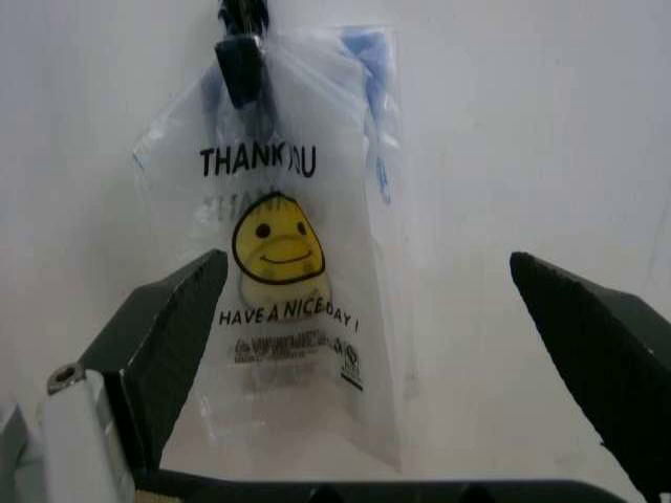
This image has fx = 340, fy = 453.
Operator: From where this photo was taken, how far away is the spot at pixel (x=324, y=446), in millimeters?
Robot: Approximately 526 mm.
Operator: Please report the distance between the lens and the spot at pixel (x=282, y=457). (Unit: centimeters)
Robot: Estimated at 55.9 cm.
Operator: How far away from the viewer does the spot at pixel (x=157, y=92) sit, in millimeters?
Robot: The spot at pixel (x=157, y=92) sits about 418 mm away.
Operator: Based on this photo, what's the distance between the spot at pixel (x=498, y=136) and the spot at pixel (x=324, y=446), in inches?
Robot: About 16.0 in.
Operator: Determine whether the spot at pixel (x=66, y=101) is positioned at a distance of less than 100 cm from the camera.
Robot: yes
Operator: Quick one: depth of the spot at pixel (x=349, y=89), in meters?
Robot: It's roughly 0.299 m from the lens.
